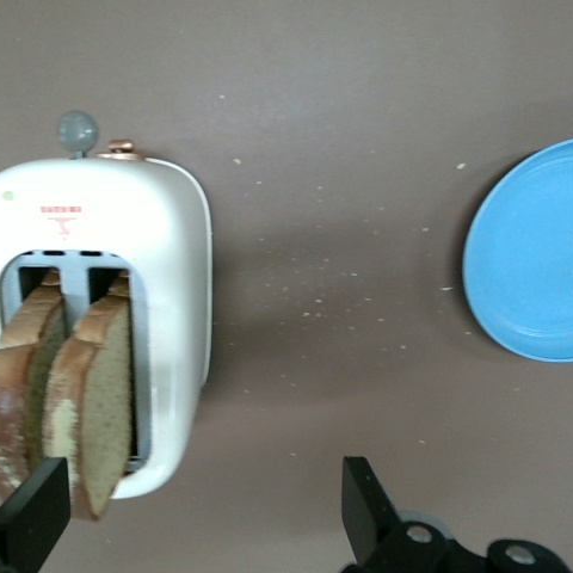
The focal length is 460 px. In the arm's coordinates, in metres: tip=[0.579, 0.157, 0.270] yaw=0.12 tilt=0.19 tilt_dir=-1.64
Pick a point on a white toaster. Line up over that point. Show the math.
White toaster: at (162, 238)
Where the gripper would land: (236, 275)
Offset right in the picture: about -0.035 m
Offset up in the picture: about 0.062 m
Picture right, in the arm's axes = (cos(yaw), sin(yaw)) = (cos(0.12), sin(0.12)) = (0.993, 0.120)
Picture up, in the arm's axes = (-sin(yaw), cos(yaw)) = (-0.120, 0.993)
Move = offset right * picture right + offset up * picture up = -0.035 * (0.993, 0.120) + 0.062 * (-0.120, 0.993) = (-0.042, 0.057) m
Target = tip + move = (0.579, 0.157) + (-0.042, 0.057) = (0.537, 0.214) m
Distance to move = sqrt((-0.042)^2 + 0.057^2) = 0.071 m
Already lined up (within 0.02 m)? 0.071 >= 0.02, so no
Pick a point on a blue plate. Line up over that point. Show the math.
Blue plate: at (549, 251)
Where the gripper would land: (236, 275)
Offset right in the picture: about 0.284 m
Offset up in the picture: about 0.020 m
Picture right, in the arm's axes = (cos(yaw), sin(yaw)) = (cos(0.12), sin(0.12)) = (0.993, 0.120)
Picture up, in the arm's axes = (-sin(yaw), cos(yaw)) = (-0.120, 0.993)
Move = offset right * picture right + offset up * picture up = 0.284 * (0.993, 0.120) + 0.020 * (-0.120, 0.993) = (0.280, 0.054) m
Target = tip + move = (0.579, 0.157) + (0.280, 0.054) = (0.859, 0.211) m
Distance to move = sqrt(0.280^2 + 0.054^2) = 0.285 m
Already lined up (within 0.02 m)? 0.285 >= 0.02, so no
